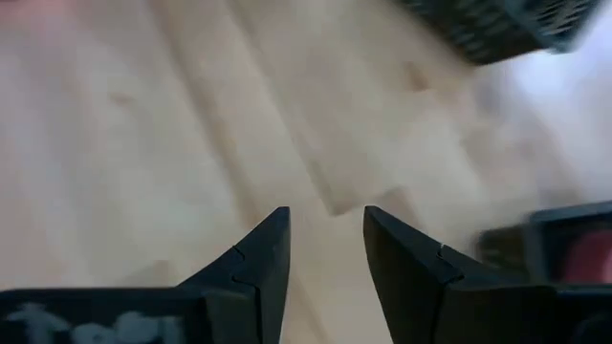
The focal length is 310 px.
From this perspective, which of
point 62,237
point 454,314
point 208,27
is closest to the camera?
point 454,314

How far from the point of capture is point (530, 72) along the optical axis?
19.8cm

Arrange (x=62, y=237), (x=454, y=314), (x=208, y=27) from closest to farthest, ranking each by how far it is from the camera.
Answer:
(x=454, y=314) < (x=62, y=237) < (x=208, y=27)

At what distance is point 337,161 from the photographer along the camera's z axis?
17.6cm

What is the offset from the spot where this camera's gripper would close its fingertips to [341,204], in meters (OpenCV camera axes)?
(0.010, -0.001, 0.064)

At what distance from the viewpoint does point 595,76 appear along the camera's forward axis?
20.3cm

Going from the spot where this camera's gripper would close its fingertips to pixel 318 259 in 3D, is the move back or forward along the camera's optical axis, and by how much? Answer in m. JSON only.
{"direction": "forward", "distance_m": 0.058}

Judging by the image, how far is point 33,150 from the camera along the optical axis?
15.8cm

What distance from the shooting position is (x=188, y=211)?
0.16 m

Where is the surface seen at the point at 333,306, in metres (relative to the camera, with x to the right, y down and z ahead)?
(0.015, 0.072, 0.165)

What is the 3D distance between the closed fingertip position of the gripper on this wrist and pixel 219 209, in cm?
7.9

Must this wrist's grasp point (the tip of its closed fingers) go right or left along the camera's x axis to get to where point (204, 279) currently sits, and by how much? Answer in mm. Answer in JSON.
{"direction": "left", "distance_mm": 30}

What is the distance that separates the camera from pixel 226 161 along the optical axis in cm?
16.9

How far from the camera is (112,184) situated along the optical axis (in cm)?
16.1

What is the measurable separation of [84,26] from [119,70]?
0.03 m

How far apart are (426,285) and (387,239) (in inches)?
0.78

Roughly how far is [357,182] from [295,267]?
0.06 metres

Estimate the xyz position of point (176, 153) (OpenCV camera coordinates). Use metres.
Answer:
(-0.069, -0.010, 0.166)

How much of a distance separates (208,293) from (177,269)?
139 mm

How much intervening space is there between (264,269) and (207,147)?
0.387 feet

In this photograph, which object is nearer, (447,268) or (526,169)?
(447,268)

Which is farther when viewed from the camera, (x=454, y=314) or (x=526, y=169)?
(x=526, y=169)

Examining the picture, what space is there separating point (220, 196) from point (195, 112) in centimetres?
4.8

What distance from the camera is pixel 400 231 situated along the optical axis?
0.08 meters

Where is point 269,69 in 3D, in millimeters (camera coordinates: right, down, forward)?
(-20, -59, 179)

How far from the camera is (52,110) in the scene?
162 mm
